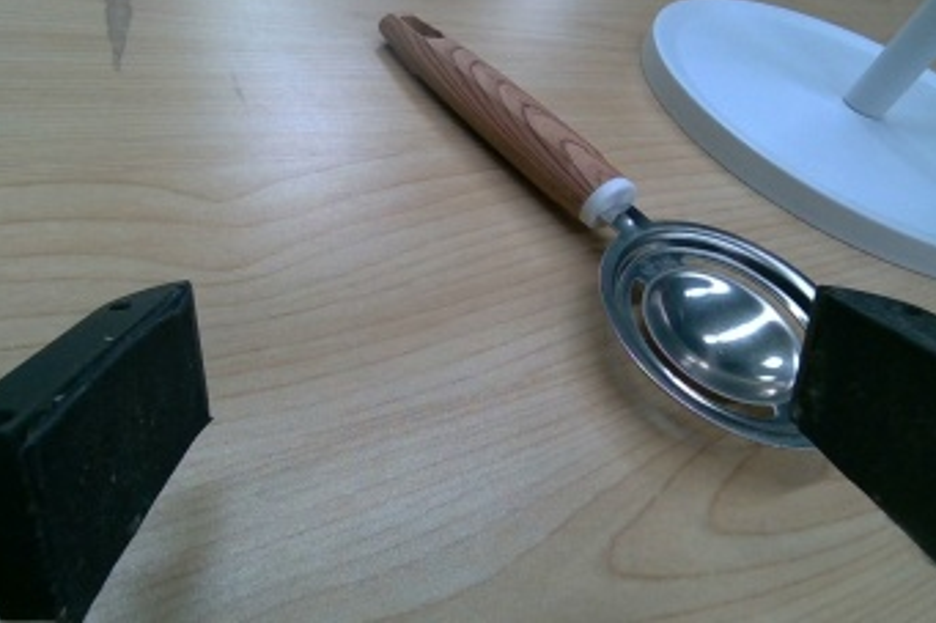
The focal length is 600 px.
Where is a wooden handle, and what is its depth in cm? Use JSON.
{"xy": [514, 122], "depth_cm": 18.7}
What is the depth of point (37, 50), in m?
0.183
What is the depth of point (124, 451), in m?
0.068
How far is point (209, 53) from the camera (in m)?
0.202
